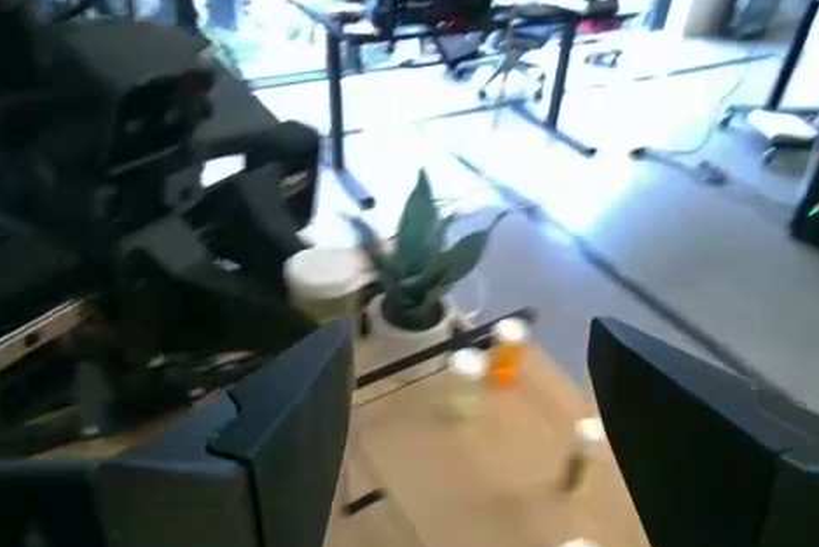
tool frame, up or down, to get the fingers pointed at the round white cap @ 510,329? down
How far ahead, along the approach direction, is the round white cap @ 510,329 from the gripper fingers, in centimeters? 32.4 cm
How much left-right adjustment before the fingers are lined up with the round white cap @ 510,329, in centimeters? 6.1 cm right
